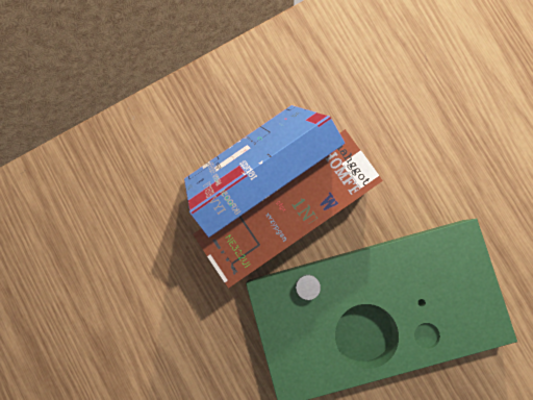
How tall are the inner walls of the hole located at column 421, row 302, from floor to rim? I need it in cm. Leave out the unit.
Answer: 0.8
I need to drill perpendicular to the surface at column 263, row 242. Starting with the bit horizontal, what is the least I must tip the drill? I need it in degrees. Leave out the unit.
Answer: 90
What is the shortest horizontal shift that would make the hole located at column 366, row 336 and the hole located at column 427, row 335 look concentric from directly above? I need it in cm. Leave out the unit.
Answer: 4.0
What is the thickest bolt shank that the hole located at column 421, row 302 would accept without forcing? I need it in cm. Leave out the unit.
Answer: 0.5
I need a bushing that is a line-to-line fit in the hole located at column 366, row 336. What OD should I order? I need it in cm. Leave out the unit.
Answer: 4.2
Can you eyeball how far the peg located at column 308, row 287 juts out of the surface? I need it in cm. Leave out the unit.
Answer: 1.0
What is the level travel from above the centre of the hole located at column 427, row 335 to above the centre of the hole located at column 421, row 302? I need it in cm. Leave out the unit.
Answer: 2.2
